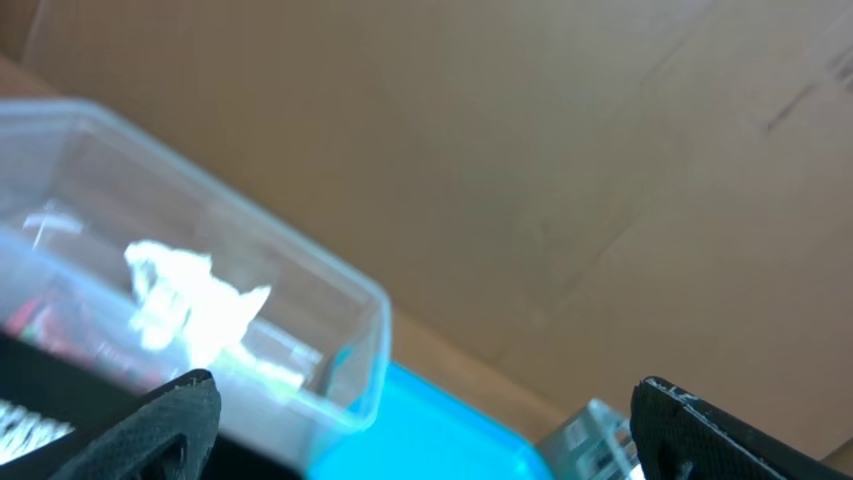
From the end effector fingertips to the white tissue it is 29.7cm.
